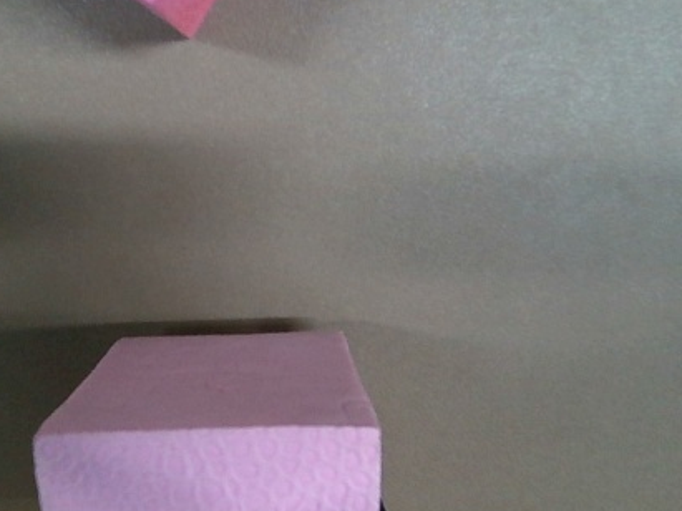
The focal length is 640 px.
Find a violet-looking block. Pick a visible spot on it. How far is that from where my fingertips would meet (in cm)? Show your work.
Where the fingertips would meet: at (230, 496), depth ≈ 16.4 cm
Violet-looking block: at (208, 468), depth ≈ 11.0 cm
Ahead = object depth - fingertip depth = 11.0 - 16.4 = -5.4 cm
Right of the fingertips ≈ 0.0 cm
Down from the fingertips ≈ -2.5 cm
Straight-line distance = √(ahead² + right² + down²) = √((-5.4)² + 0.0² + (-2.5)²) = 6.0 cm
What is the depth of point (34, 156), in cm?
18.1
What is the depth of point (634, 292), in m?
0.186
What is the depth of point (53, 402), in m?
0.197
